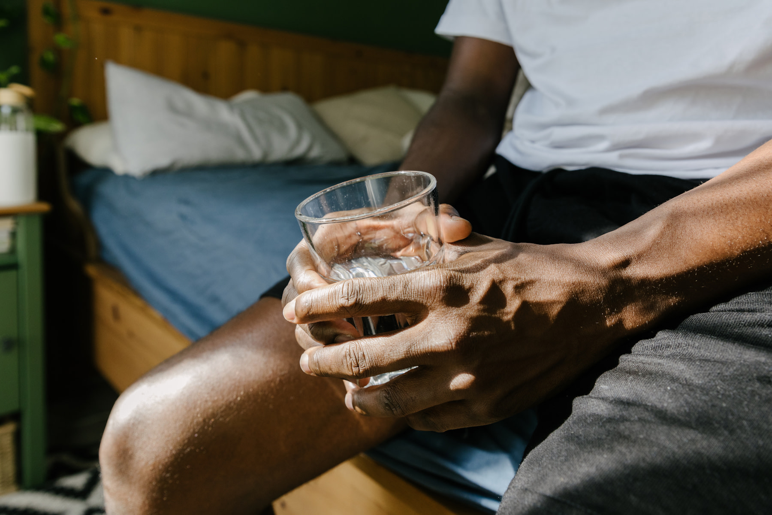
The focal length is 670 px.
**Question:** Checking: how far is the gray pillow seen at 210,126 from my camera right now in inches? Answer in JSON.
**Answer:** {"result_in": 65.1}

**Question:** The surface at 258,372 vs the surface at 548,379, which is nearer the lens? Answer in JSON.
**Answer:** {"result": "surface at 548,379"}

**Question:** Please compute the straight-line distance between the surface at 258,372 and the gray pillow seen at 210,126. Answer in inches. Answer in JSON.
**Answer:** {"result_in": 44.7}

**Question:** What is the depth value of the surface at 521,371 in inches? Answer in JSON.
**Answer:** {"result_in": 19.1}

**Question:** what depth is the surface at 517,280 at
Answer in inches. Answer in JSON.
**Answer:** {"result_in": 19.0}

